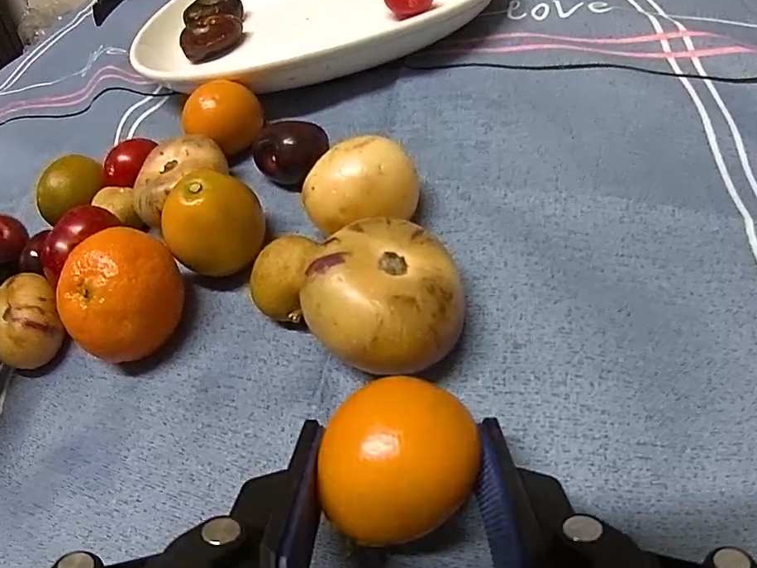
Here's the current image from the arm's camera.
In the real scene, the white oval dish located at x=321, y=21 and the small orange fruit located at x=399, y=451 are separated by 0.293 m, point to point.
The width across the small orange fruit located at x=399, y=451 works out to 0.032 m.
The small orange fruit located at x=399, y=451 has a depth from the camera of 0.097 m.
